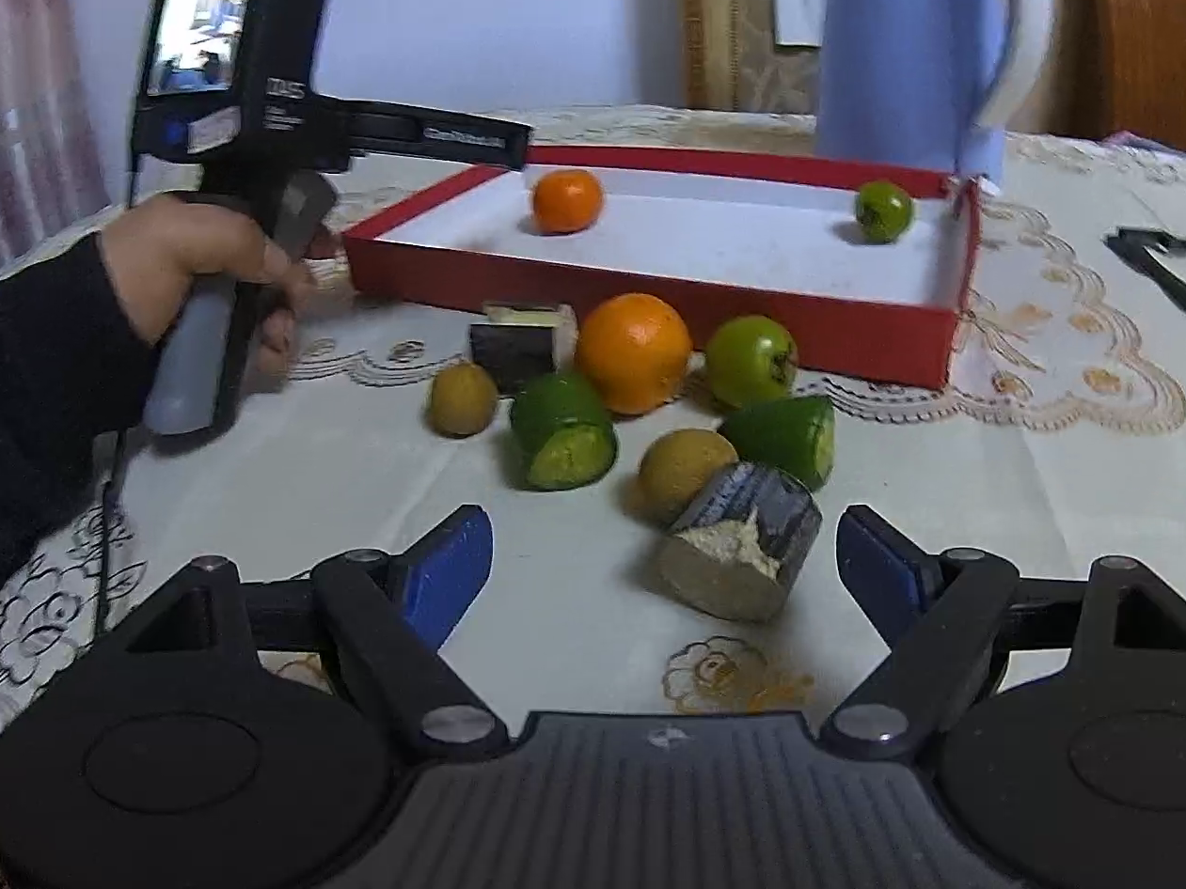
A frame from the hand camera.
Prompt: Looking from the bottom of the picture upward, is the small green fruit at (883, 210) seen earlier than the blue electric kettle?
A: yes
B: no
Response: A

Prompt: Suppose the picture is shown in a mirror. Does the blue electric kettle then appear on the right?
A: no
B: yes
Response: A

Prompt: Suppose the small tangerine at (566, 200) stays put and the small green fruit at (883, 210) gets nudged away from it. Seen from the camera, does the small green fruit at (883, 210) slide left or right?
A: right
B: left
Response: A

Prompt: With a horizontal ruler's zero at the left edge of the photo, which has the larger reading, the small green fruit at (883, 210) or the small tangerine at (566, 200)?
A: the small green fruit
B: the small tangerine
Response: A

